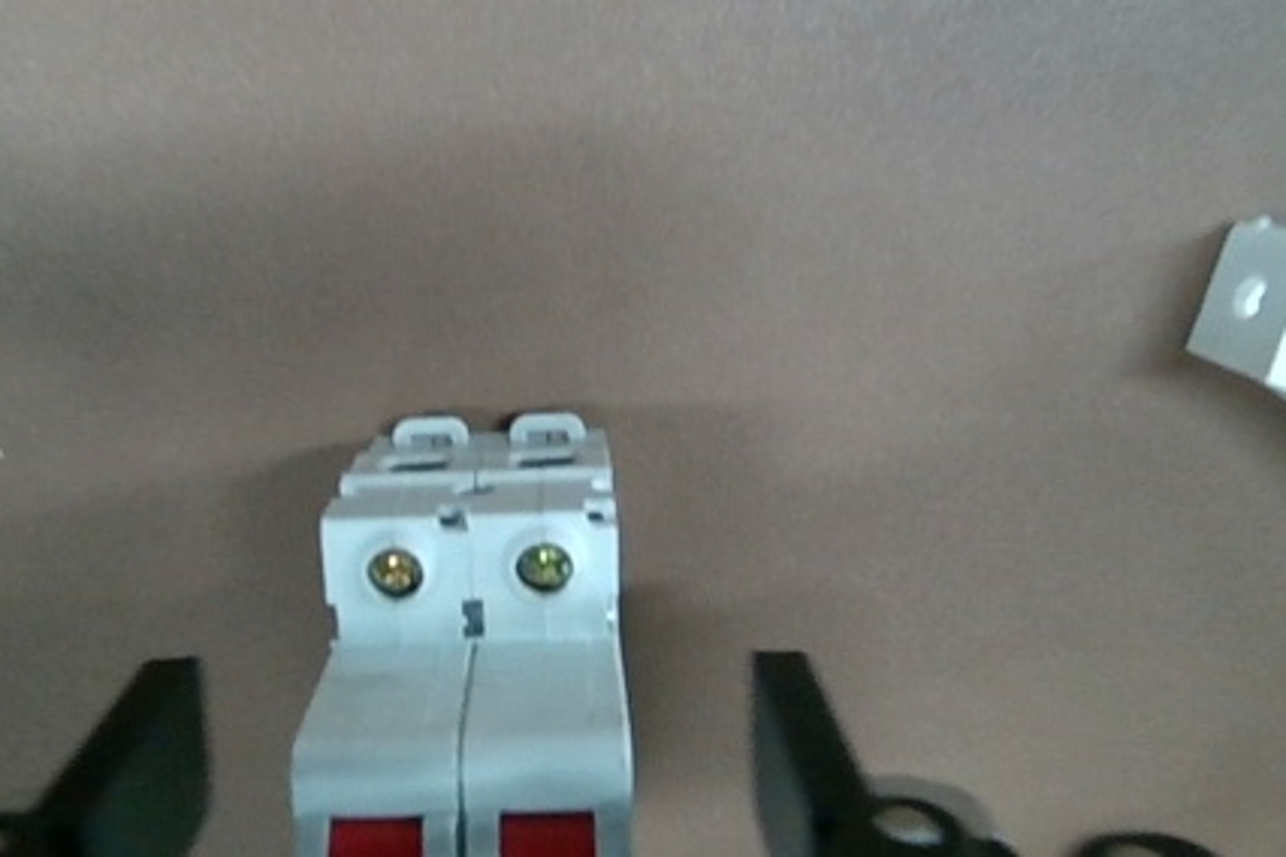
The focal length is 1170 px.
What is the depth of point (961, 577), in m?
0.182
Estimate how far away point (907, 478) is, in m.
0.180
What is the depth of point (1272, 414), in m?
0.177
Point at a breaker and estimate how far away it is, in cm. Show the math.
Pixel: (463, 755)
Opposite edges: (312, 701), (626, 701)
Apparent size = 626 - 312 = 314 px
True size ≈ 3.5 cm
Distance from the camera = focal length × true size / apparent size = 1170 × 3.5 / 314 = 13.0 cm
